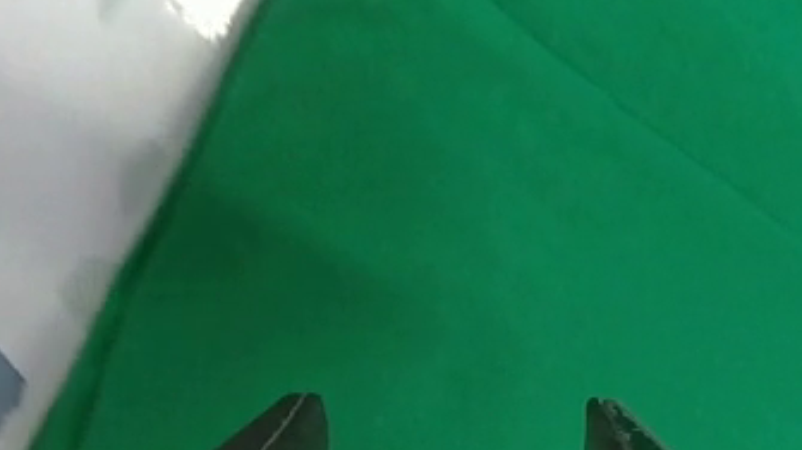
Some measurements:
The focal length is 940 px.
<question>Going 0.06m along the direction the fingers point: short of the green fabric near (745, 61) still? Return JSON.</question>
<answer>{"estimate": true}</answer>
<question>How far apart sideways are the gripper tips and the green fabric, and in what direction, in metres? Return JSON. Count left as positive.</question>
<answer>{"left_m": -0.065}</answer>
